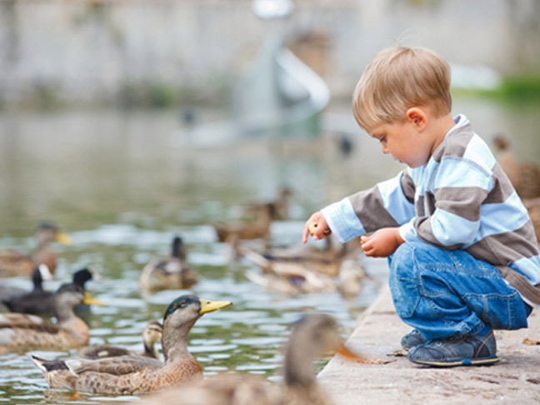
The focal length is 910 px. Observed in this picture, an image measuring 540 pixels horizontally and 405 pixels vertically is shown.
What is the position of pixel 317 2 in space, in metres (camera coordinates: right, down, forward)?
(2.54, -10.81, 49.22)

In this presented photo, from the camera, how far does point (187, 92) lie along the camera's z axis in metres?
48.1

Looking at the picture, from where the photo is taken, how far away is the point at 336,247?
8.93m

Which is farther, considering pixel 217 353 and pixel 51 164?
pixel 51 164

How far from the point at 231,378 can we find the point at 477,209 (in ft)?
4.18

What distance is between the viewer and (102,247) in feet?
30.4

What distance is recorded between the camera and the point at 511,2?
52125 mm

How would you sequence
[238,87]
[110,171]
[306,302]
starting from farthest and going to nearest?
1. [238,87]
2. [110,171]
3. [306,302]

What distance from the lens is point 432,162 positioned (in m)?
3.68

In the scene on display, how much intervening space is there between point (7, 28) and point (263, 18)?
26.2 m

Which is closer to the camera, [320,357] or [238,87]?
[320,357]

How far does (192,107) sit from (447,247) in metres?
43.8

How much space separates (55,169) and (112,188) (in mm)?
3519

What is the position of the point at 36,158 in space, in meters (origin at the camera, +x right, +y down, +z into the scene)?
(-5.10, -0.95, 19.91)

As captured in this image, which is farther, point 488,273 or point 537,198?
point 537,198

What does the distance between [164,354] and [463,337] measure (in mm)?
1923

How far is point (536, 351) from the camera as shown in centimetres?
397

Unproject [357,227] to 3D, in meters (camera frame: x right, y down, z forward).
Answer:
(0.39, 0.11, 4.07)

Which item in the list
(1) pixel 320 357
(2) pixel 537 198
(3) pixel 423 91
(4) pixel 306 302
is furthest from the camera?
(2) pixel 537 198

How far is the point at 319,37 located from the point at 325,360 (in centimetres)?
2839

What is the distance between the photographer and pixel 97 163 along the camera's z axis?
1895 cm

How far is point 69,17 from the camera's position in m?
49.6

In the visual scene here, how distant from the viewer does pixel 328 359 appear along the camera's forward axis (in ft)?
16.1
